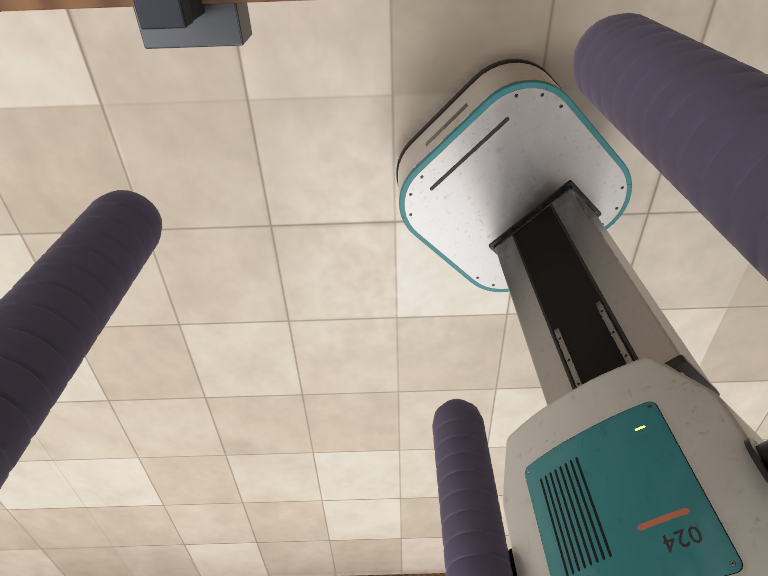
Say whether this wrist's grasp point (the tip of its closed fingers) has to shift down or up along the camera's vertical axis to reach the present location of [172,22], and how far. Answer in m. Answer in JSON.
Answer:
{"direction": "up", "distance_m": 0.195}

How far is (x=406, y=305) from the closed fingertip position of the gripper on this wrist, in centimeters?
173.4

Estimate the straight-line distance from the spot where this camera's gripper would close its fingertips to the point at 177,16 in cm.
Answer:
36.6

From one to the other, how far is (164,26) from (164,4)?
0.62 inches

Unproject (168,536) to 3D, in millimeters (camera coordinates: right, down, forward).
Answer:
(-1168, 1347, 2830)

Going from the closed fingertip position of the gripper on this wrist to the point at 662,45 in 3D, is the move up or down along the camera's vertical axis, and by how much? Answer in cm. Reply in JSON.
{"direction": "up", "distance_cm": 2.7}

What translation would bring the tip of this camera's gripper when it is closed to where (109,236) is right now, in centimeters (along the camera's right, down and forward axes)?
(-6.0, -0.1, -3.1)

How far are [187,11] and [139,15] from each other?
0.04 metres

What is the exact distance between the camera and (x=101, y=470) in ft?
8.05

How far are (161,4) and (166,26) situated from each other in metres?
0.01

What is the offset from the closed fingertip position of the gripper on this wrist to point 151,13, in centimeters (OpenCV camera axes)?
(-18.1, -20.0, 25.9)

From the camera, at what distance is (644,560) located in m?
0.51

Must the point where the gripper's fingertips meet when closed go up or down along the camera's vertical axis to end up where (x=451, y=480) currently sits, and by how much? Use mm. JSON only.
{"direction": "down", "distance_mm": 65}

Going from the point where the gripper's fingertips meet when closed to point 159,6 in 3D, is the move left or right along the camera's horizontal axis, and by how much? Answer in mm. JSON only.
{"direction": "left", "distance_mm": 173}

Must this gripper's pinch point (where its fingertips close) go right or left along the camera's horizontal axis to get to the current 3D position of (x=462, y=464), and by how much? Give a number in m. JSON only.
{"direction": "right", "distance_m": 0.020}

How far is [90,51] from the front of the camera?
1345 millimetres

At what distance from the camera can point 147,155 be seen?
1517 mm

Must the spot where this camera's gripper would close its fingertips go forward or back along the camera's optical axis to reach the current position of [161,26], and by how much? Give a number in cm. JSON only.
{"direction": "forward", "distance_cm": 26.5}

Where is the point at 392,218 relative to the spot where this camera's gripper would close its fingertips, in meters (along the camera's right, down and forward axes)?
(0.024, -0.210, 1.514)

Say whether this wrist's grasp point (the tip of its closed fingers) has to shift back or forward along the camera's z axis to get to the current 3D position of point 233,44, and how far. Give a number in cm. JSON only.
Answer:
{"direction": "forward", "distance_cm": 33.0}
